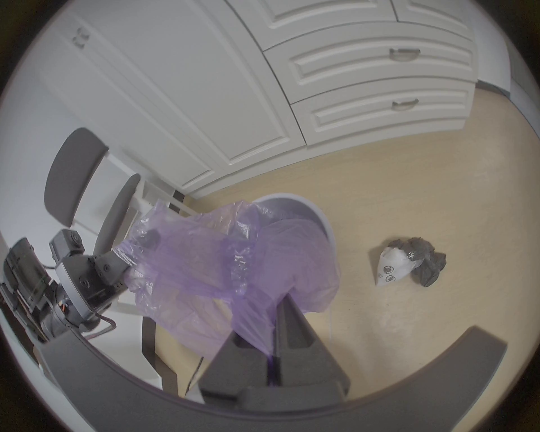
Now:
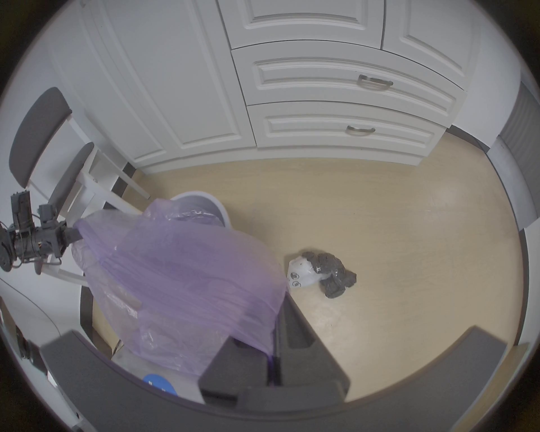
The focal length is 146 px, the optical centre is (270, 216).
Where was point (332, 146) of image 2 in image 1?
[381, 127]
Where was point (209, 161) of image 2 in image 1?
[259, 172]
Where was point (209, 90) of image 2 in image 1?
[249, 97]
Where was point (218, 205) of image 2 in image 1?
[307, 203]
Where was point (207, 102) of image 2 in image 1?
[249, 110]
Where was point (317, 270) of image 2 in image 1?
[411, 257]
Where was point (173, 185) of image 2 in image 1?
[226, 203]
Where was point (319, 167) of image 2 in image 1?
[374, 152]
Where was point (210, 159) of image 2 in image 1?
[259, 169]
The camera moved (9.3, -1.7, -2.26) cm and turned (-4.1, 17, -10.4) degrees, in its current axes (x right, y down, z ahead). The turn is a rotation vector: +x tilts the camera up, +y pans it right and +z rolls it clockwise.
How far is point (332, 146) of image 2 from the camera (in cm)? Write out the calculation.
Match in image 1: (381, 127)
Lens distortion: too large to triangulate
Depth by eye ≈ 53.7 cm
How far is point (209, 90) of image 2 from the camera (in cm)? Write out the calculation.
Match in image 1: (249, 97)
Lens distortion: too large to triangulate
Depth by eye ≈ 35.1 cm
